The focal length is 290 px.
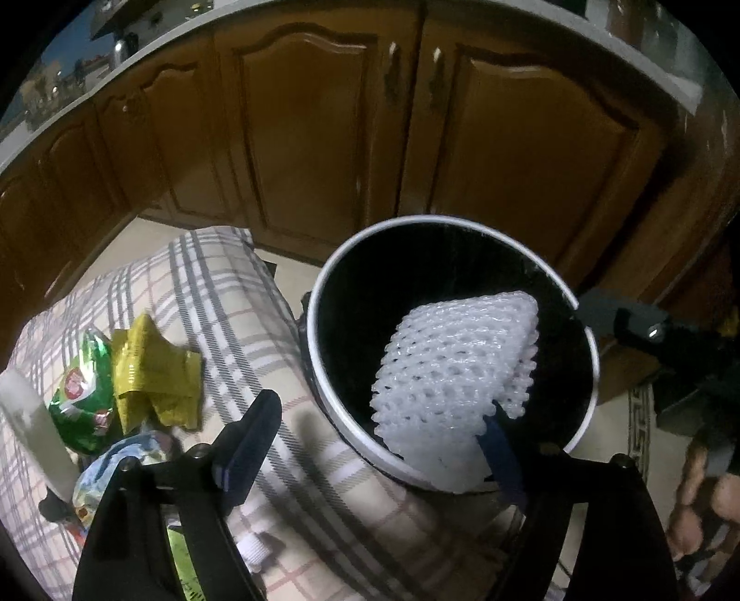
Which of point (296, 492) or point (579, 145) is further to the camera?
point (579, 145)

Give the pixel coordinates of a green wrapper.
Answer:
[86, 393]

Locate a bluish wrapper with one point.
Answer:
[102,471]

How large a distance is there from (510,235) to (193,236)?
1.563ft

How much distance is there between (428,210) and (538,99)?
302 millimetres

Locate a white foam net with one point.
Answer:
[456,370]

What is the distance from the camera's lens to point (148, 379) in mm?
114

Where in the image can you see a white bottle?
(33, 426)

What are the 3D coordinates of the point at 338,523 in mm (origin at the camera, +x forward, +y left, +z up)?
(129, 20, -122)

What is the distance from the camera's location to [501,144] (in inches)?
13.78

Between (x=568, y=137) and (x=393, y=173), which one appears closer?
(x=568, y=137)

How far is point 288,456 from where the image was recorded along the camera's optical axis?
0.153m

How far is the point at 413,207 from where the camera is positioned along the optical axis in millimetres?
540

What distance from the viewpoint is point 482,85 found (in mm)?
295

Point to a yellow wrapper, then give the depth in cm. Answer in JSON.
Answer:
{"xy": [153, 375], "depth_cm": 12.0}

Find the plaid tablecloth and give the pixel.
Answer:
[222,296]

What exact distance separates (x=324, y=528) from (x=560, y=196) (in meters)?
0.488

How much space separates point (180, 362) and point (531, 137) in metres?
0.481

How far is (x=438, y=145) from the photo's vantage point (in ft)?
1.359

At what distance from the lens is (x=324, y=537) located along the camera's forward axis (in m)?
0.124

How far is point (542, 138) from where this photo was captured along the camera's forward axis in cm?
30.5

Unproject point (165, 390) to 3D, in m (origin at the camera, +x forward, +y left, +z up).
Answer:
(0.127, 0.119, -0.047)

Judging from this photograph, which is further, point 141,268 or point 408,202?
point 408,202
